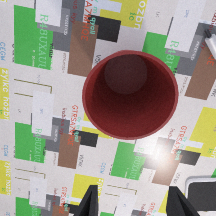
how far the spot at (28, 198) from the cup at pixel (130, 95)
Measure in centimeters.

29.0 centimeters.

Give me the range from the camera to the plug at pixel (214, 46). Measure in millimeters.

248 millimeters.

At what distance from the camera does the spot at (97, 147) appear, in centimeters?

33.3 centimeters.

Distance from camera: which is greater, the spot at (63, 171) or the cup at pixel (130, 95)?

The spot at (63, 171).

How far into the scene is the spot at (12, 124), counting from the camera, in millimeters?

321 millimeters.

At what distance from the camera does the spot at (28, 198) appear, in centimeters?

39.0 centimeters.

